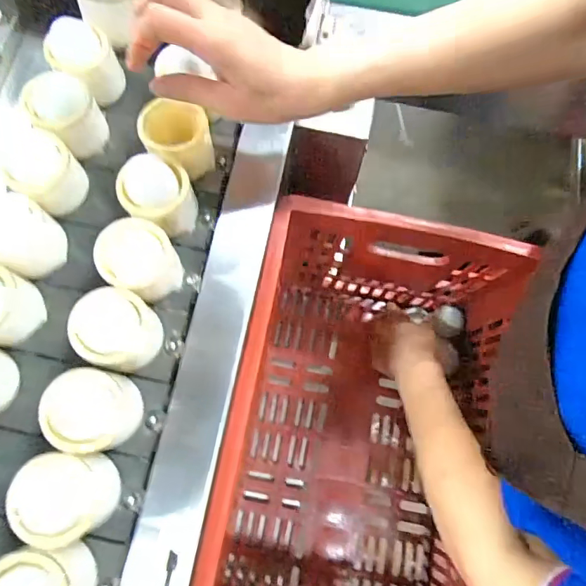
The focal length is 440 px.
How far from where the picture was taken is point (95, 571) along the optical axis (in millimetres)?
340

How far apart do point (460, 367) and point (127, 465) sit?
43.3cm

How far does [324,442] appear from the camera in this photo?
23.99 inches

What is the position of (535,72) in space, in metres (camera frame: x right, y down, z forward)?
(0.189, -0.173, 0.343)

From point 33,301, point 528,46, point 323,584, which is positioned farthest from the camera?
point 323,584

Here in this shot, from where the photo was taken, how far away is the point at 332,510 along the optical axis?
586 millimetres

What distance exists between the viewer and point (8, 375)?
1.238ft

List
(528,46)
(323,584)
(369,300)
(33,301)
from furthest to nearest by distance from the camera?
(369,300) > (323,584) > (33,301) > (528,46)

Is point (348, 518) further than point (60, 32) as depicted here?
Yes

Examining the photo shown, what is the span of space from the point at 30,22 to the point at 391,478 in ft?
2.37

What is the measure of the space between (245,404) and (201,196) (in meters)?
0.26

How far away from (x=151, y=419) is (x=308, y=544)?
33.5 cm

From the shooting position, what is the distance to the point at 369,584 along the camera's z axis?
0.57 meters

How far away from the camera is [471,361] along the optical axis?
573 mm

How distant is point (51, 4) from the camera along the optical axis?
0.50 metres

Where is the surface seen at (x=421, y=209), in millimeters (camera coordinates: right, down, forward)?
(455, -298, 1555)

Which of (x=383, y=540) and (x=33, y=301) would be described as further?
(x=383, y=540)

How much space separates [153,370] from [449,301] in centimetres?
41.7

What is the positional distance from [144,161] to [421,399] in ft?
1.15

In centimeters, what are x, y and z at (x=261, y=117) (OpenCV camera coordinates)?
(-2.5, -13.9, 34.8)

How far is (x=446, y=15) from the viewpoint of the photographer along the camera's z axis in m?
0.35

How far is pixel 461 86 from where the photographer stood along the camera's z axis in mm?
354

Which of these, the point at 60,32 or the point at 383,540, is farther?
the point at 383,540
